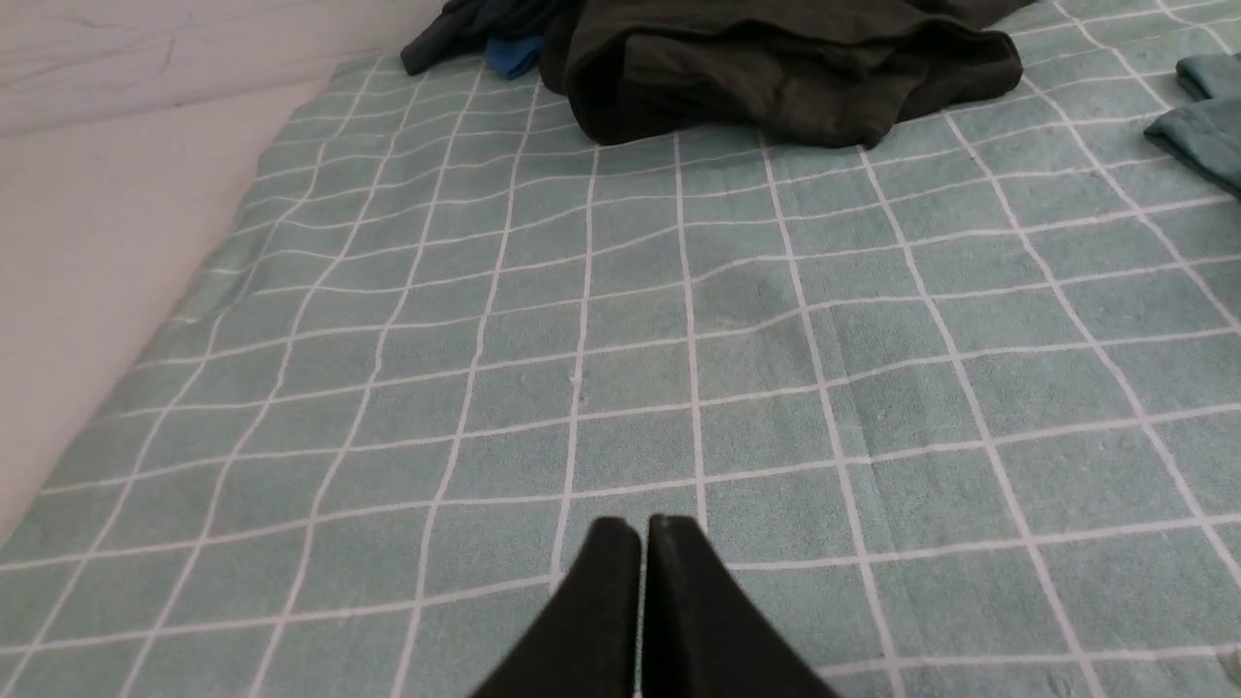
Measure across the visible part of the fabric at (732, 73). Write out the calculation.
Physical size ≈ 31.0 cm
Endpoints: (541, 73), (1020, 73)
Size in the image = 1020 − 541 = 479 px
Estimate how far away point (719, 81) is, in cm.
45.0
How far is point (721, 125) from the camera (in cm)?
50.8
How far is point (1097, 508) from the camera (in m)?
0.262
